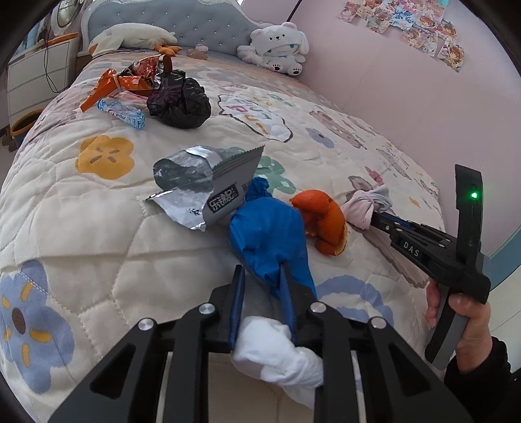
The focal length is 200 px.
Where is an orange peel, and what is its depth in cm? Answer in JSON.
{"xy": [326, 221], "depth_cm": 17.5}
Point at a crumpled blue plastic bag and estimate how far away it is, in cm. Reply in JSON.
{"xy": [267, 228], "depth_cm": 11.4}
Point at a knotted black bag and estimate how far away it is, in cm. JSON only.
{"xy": [181, 101], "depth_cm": 19.2}
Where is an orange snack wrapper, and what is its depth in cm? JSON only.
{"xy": [127, 78], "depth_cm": 15.8}
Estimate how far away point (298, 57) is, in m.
1.468
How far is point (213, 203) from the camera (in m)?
0.111
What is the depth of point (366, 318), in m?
0.144
